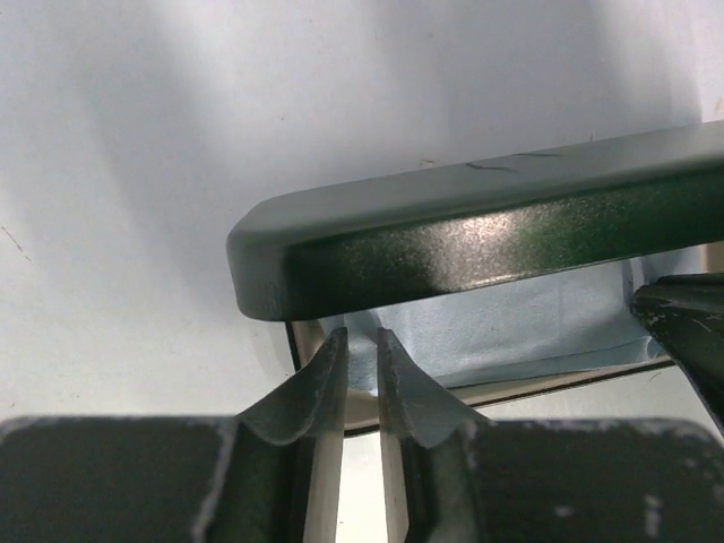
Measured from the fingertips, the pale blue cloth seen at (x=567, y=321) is 0.078m away.
